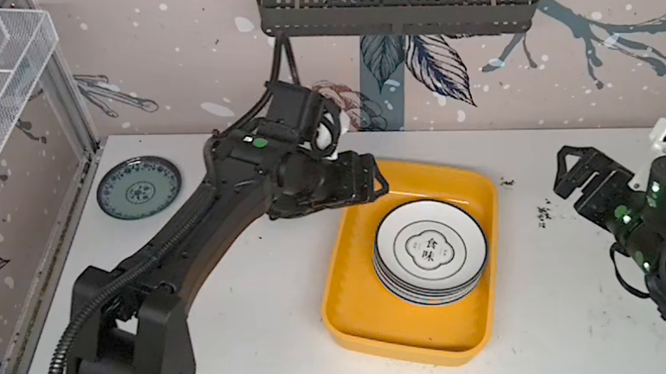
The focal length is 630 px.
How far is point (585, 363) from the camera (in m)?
0.940
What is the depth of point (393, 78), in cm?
117.3
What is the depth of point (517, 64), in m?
1.160
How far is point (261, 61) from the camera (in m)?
1.143
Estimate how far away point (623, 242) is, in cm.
65.6
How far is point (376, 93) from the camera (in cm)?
119.8
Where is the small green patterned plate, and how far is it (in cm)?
(140, 187), 115.1 cm
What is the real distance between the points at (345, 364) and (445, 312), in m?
0.171
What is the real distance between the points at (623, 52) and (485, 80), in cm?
24.6
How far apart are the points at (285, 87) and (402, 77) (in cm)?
49.2
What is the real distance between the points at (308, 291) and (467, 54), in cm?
51.2
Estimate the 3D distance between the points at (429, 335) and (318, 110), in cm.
40.7
